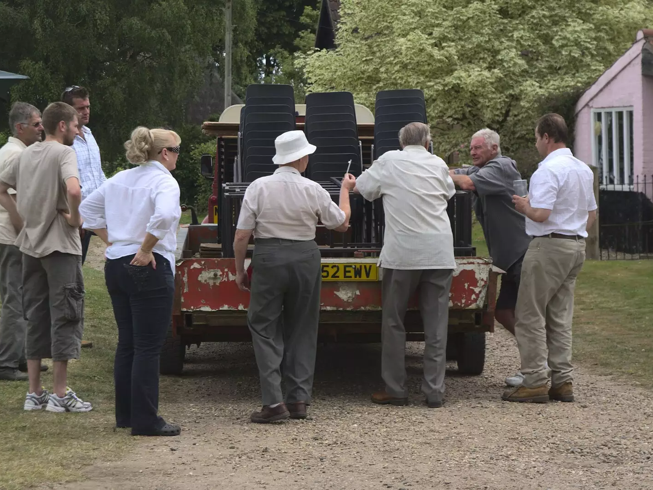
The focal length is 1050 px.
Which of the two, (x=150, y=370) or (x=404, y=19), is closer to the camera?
(x=150, y=370)

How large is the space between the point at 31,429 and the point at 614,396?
13.2 ft

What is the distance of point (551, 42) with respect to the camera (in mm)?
27538

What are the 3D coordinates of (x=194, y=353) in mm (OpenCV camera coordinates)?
(-1227, 1002, 9708)

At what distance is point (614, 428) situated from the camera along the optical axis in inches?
252

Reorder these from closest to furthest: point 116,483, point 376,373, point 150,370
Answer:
1. point 116,483
2. point 150,370
3. point 376,373

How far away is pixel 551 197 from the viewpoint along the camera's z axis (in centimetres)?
702

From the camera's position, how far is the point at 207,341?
7.78 m

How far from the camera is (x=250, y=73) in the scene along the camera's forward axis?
2148 inches

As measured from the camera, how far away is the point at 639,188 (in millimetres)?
19475

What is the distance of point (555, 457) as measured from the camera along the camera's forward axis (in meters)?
5.66

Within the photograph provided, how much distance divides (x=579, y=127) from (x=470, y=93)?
4.69 meters

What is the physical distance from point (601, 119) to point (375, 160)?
15.2 metres

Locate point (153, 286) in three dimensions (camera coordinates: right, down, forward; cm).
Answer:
(-99, 24, 598)

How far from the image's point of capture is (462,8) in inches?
1042

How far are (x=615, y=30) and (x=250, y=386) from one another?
881 inches

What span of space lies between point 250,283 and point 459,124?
21761 millimetres

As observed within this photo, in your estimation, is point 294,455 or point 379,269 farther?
point 379,269

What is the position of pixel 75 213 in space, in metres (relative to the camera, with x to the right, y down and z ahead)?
(-1.57, -0.20, 6.57)

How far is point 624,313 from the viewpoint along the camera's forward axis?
39.0ft

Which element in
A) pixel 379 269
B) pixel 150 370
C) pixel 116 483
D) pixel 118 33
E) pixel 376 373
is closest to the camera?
pixel 116 483

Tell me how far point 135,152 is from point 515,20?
73.4ft

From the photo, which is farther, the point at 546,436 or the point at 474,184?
the point at 474,184
